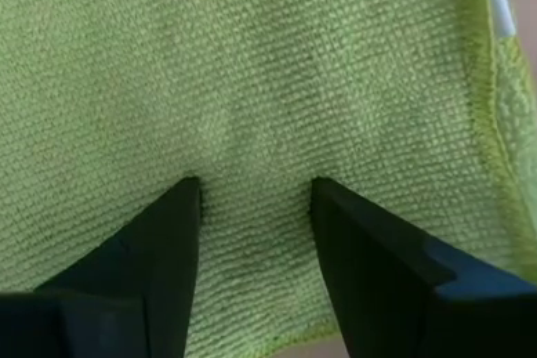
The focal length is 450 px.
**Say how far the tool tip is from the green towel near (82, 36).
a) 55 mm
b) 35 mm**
a

